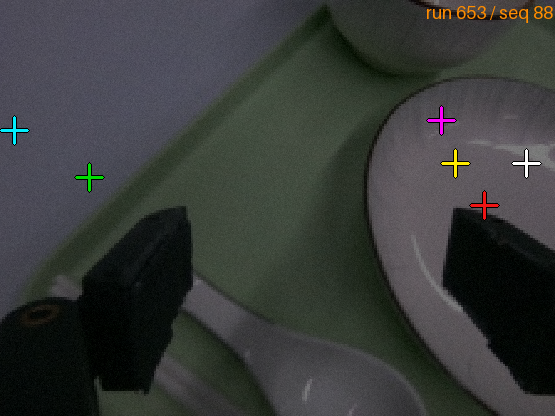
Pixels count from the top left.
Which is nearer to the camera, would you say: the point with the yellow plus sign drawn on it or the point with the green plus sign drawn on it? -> the point with the green plus sign drawn on it
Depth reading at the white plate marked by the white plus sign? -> 220 millimeters
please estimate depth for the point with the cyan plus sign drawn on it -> 186 millimeters
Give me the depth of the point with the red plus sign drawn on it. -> 205 millimeters
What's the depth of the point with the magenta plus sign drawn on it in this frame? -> 207 millimeters
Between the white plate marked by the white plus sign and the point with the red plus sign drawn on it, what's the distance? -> 44 millimeters
